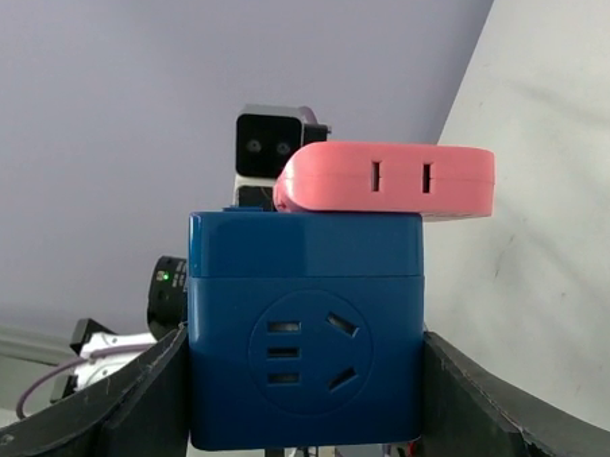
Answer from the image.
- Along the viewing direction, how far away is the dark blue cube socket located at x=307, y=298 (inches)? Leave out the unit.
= 5.0
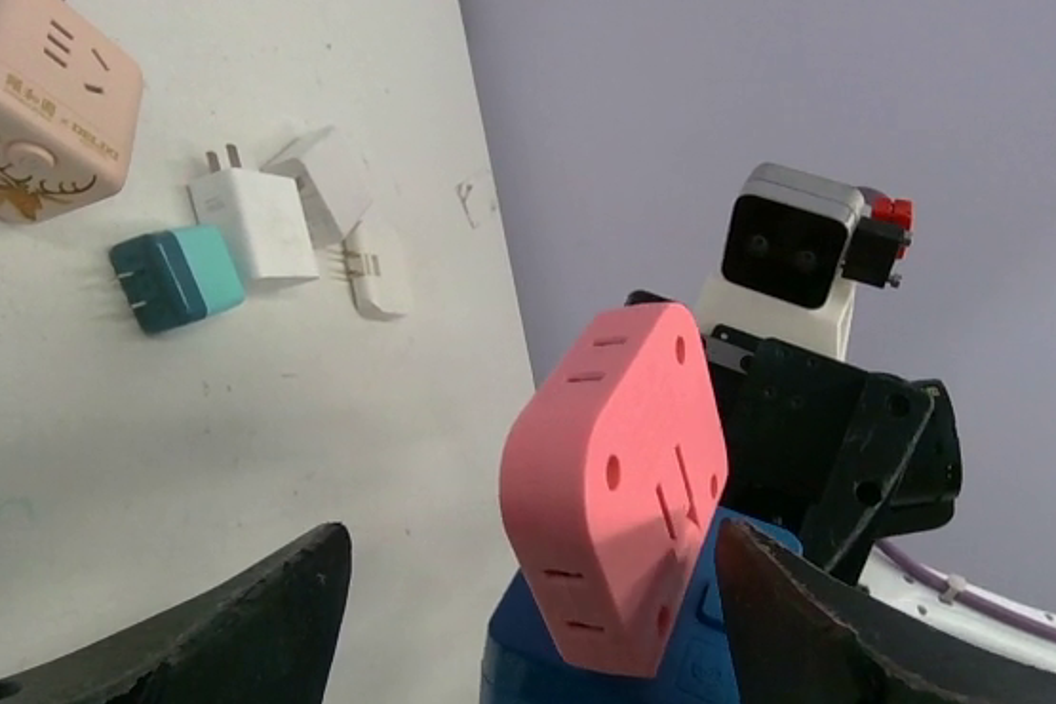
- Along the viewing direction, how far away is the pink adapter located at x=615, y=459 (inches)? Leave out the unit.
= 5.0
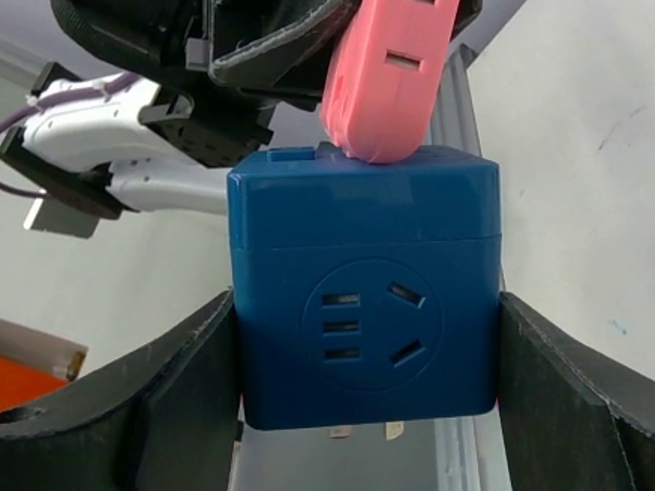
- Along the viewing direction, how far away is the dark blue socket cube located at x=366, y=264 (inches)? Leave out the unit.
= 5.0
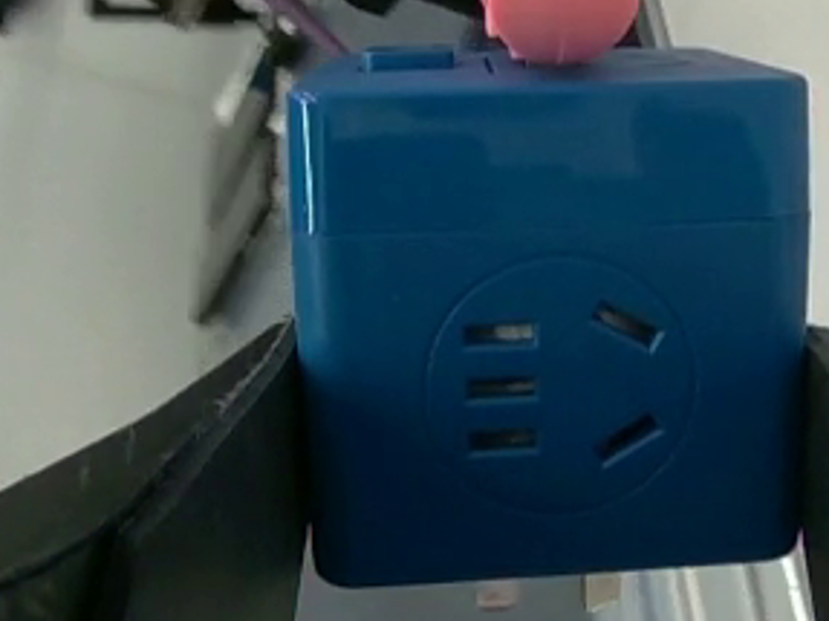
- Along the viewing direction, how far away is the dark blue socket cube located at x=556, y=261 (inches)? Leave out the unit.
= 5.0
